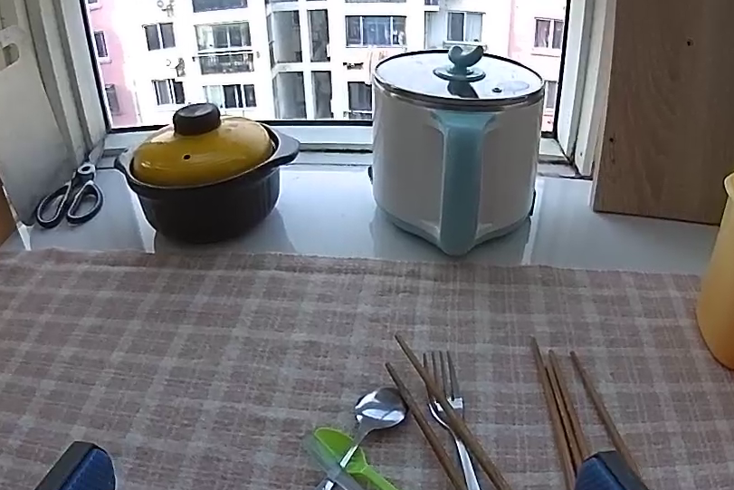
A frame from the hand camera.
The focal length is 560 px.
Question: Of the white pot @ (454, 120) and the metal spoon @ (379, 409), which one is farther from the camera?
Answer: white pot

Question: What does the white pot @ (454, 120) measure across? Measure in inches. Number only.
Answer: 6.2

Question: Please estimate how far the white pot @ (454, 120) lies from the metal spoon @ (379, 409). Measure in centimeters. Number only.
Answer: 23.8

